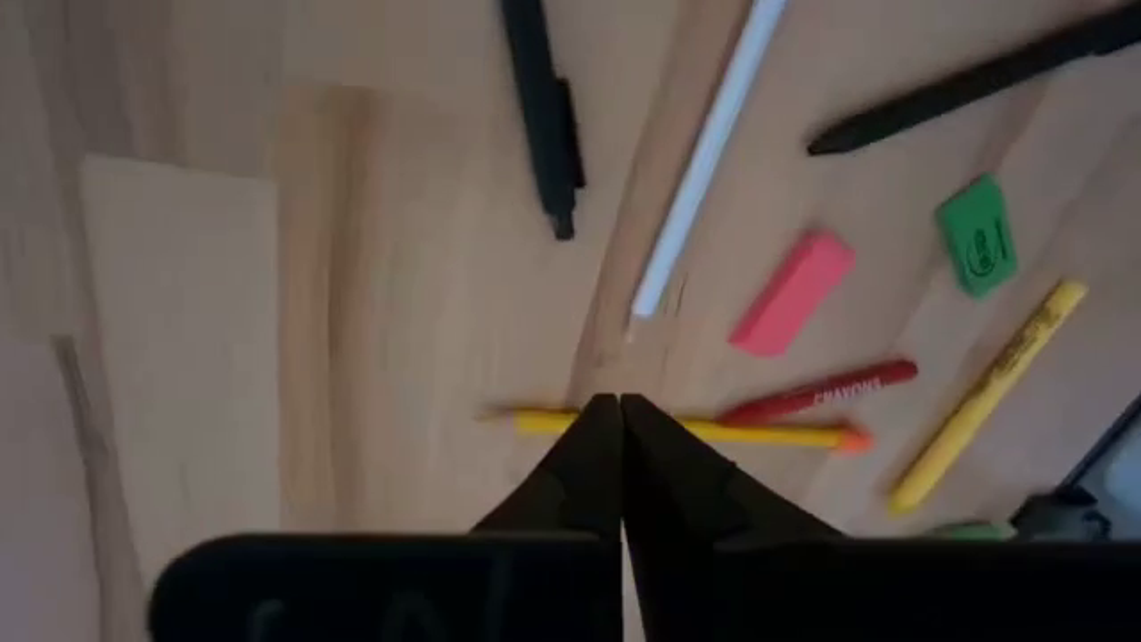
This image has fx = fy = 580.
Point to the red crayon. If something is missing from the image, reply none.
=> (820, 387)
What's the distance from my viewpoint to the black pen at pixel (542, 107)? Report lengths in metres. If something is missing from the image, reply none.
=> 0.146
